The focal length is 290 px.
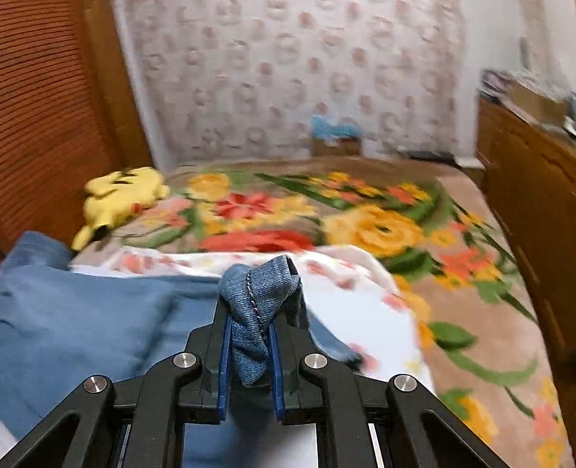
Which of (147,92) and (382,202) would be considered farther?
(147,92)

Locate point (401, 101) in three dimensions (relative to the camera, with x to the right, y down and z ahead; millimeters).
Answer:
(735, -814, 1709)

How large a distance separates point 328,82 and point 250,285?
188.7 cm

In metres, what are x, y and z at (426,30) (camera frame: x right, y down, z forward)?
(0.901, -1.232, 1.444)

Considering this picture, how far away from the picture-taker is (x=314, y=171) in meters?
1.235

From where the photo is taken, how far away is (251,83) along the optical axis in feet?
5.773

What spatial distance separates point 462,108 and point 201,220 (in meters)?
1.774

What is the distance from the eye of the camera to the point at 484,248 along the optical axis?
77.7cm

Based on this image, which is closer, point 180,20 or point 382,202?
point 382,202

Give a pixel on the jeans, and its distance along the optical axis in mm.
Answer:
(258,300), 103 mm

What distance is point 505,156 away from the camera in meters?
1.236

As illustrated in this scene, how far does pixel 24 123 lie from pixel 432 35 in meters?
2.150

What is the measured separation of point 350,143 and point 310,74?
504 millimetres

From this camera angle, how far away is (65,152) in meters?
0.961

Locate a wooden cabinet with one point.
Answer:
(560, 210)

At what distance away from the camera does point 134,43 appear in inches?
63.88

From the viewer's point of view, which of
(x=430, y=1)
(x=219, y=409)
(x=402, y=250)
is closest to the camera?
(x=219, y=409)

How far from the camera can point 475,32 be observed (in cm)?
137.6

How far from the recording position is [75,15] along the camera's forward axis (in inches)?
34.75
